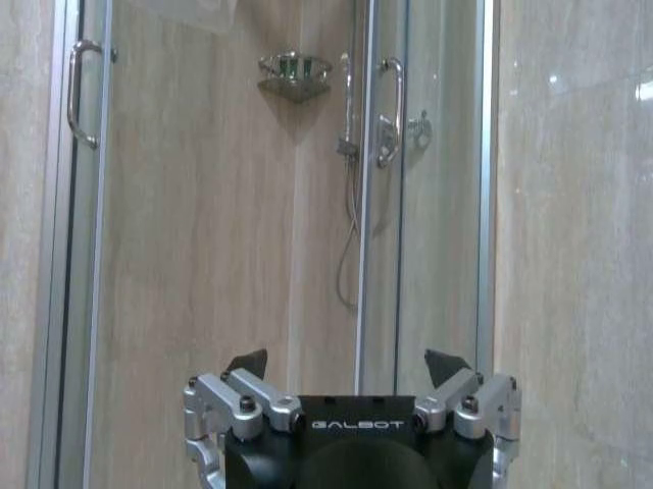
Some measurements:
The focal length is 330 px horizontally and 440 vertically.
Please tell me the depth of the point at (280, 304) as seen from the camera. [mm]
1437 mm.
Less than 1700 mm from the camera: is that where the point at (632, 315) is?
Yes.
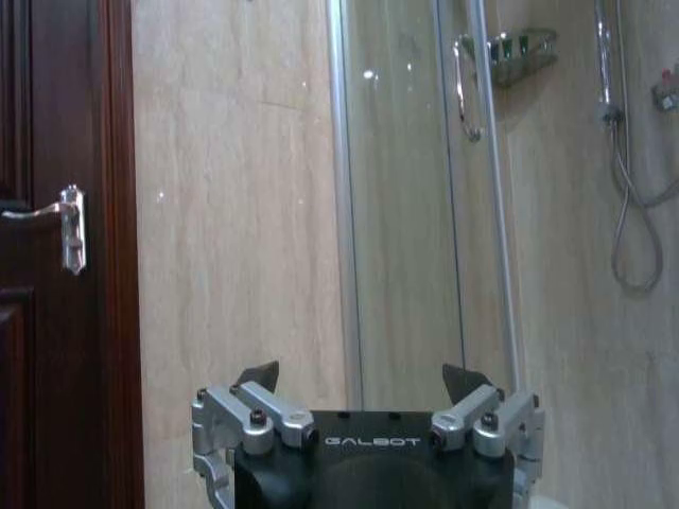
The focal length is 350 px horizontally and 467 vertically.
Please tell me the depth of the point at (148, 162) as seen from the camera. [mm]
734 mm.
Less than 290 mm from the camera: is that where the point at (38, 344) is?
No.
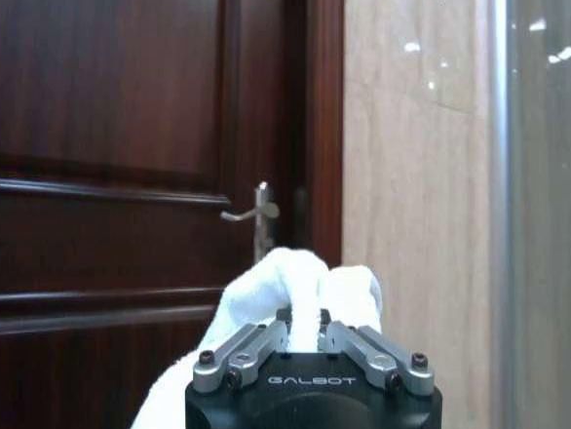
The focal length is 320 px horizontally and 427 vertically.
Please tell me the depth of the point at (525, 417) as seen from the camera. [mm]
768 mm.
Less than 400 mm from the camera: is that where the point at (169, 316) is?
No.
